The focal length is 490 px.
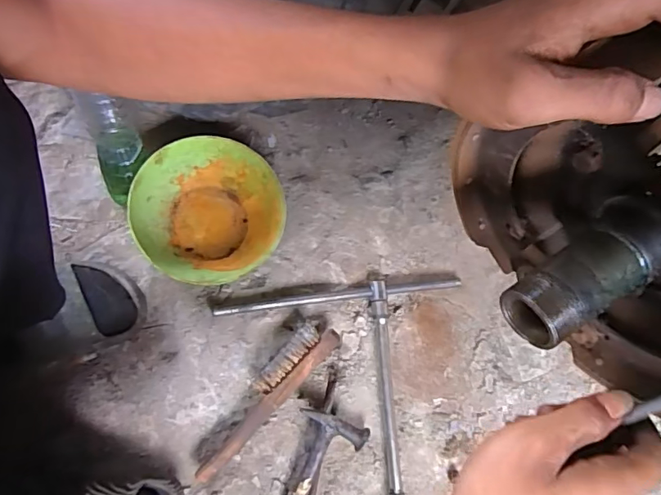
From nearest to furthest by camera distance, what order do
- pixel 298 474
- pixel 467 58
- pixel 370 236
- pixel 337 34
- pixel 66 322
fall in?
pixel 467 58
pixel 337 34
pixel 66 322
pixel 298 474
pixel 370 236

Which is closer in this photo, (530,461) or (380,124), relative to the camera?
(530,461)

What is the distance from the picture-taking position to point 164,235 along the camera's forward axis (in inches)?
25.30

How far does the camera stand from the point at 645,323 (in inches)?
14.13

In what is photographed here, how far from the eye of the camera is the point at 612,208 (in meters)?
0.322

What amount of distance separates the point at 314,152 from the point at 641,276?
510mm

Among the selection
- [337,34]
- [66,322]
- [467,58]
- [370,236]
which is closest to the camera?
[467,58]

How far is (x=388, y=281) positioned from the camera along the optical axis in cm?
70.0

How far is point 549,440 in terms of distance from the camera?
0.260 metres

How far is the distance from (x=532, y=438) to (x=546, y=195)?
0.192m

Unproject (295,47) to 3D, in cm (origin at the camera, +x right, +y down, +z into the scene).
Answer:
(-2.0, -11.1, 27.0)

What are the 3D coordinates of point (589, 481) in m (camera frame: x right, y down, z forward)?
(0.129, 0.118, 0.255)

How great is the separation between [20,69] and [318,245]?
0.458m

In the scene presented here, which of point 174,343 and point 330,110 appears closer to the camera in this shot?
point 174,343

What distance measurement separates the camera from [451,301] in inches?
27.47

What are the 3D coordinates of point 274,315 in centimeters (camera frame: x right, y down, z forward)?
(-7.6, 9.2, 65.6)

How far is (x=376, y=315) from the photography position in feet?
2.179

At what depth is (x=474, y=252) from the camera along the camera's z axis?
0.712 metres

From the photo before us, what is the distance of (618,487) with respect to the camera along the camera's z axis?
0.255 m

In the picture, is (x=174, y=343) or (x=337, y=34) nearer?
(x=337, y=34)

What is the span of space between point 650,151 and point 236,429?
516mm

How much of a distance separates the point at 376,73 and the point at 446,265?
481mm

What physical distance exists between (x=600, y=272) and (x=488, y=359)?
0.427m
